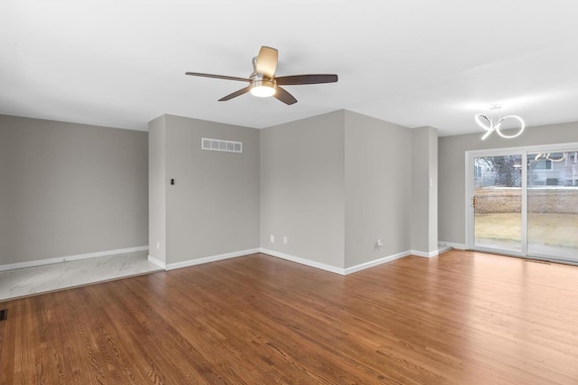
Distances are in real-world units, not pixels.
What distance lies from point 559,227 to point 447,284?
3093 millimetres

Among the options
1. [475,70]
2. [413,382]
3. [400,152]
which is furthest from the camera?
[400,152]

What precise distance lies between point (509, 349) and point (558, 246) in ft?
14.3

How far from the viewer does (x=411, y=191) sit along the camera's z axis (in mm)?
6116

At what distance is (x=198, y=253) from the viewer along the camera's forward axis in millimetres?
5288

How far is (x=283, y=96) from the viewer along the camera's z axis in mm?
3011

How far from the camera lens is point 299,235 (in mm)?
5389

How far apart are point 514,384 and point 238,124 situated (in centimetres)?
509

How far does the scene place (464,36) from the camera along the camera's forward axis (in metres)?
2.38

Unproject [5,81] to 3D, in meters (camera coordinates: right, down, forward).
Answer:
(-3.10, -1.21, 3.32)

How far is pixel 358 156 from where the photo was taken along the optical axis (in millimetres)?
4921

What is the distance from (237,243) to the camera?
5872mm

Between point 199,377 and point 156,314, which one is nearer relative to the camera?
point 199,377

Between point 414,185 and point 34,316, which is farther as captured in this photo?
point 414,185

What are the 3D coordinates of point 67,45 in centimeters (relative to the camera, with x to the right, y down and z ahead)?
(-181, -120, 249)

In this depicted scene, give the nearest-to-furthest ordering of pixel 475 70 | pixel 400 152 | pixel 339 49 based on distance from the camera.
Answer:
pixel 339 49 < pixel 475 70 < pixel 400 152

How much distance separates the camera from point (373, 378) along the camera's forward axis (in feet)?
7.17

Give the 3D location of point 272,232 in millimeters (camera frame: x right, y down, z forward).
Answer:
(-324, 776, 5955)

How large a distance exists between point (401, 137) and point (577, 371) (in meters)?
4.28

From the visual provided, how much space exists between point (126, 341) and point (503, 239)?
6720mm

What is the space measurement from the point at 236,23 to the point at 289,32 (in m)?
0.39

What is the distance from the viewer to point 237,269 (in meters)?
4.99
